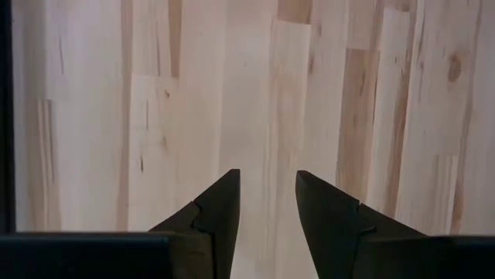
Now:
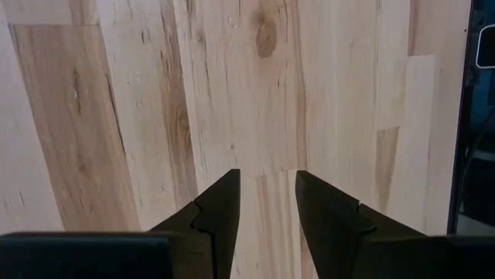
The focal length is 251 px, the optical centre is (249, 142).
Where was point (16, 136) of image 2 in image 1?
[333, 101]
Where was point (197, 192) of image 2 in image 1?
[401, 155]
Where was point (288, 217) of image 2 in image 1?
[447, 189]
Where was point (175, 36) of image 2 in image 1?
[410, 62]
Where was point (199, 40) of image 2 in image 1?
[421, 67]
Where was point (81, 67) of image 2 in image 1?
[367, 71]
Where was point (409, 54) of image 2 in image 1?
out of view
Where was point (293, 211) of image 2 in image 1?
[451, 186]
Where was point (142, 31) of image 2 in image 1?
[396, 57]
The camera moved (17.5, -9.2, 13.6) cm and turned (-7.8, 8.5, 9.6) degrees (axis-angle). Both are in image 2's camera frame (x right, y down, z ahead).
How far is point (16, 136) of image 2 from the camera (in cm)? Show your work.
Same point in image 1: (333, 101)
Lens distortion: small
Corrected for the turn = (333, 101) rotated by (7.8, -8.5, -9.6) degrees = (285, 57)
Parallax in x = 285 - 16 = 269 px
Pixels from centre = 285 - 249 = 36 px
Depth = (focal length * move right - pixels from centre * move ahead) / parallax = (251 * 17.5 - 36 * 13.6) / 269 = (4392.5 - 489.6) / 269 = 3902.9 / 269 = 14.5 cm
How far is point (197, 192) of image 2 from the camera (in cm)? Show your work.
Same point in image 1: (401, 155)
Lens distortion: small
Corrected for the turn = (401, 155) rotated by (7.8, -8.5, -9.6) degrees = (352, 100)
Parallax in x = 352 - 197 = 155 px
Pixels from centre = 352 - 249 = 103 px
Depth = (focal length * move right - pixels from centre * move ahead) / parallax = (251 * 17.5 - 103 * 13.6) / 155 = (4392.5 - 1400.8) / 155 = 2991.7 / 155 = 19.3 cm
